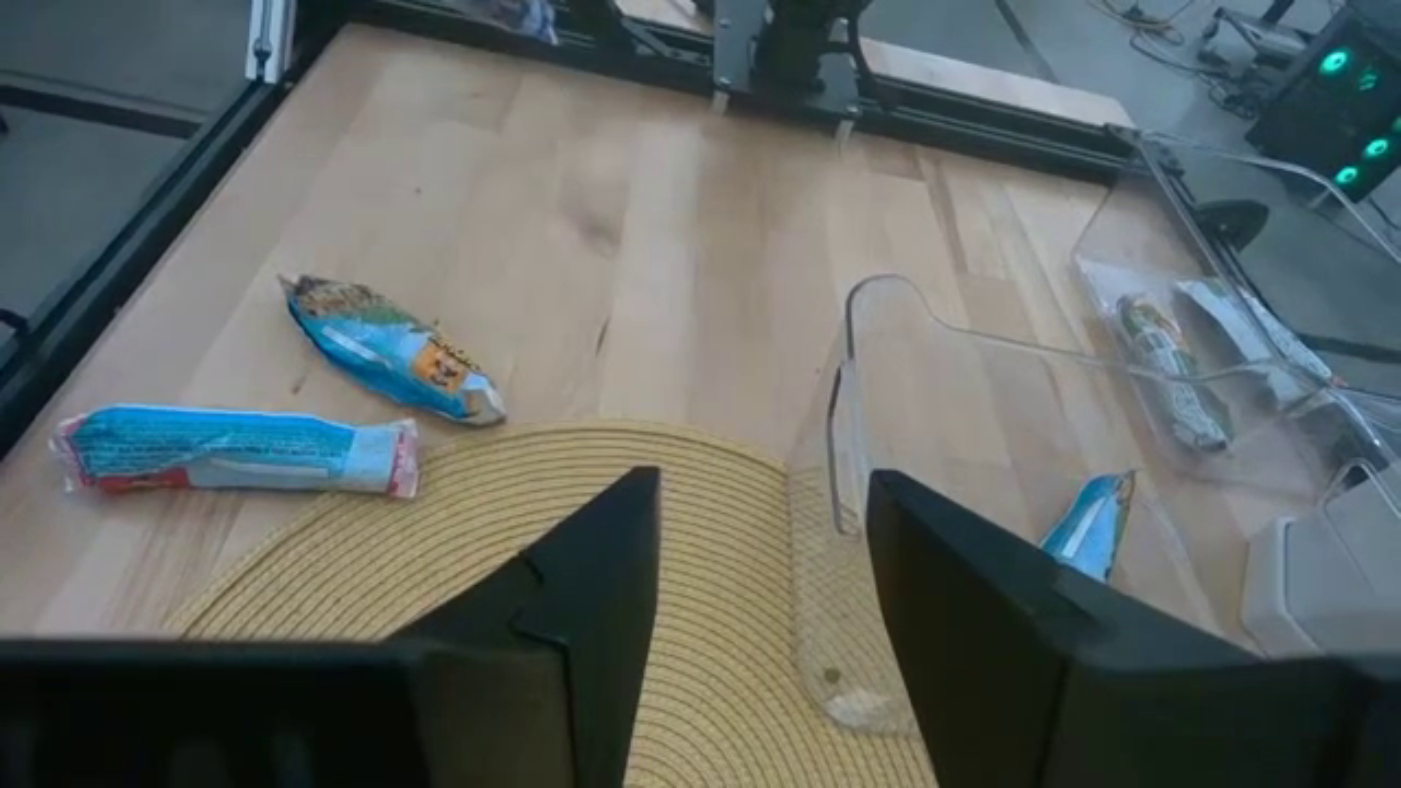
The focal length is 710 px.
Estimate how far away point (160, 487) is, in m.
0.288
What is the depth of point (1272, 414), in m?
0.461
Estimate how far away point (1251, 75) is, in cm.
350.5
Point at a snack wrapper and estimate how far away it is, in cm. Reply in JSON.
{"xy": [373, 338], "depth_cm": 33.5}
